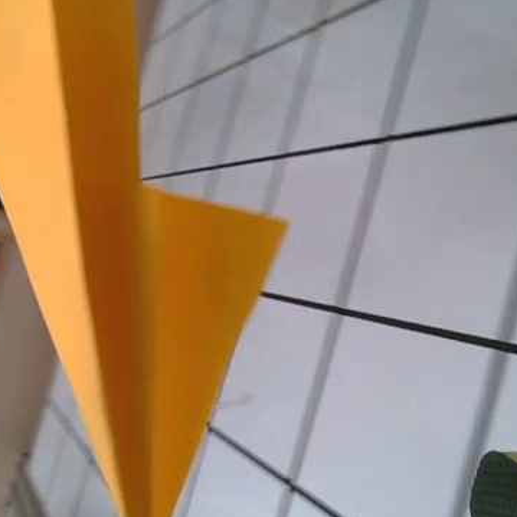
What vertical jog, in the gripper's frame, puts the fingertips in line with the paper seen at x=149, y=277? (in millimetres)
Up: 21 mm.
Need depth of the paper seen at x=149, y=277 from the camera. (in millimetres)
Approx. 116 mm.
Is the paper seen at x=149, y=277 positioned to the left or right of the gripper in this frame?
Left.
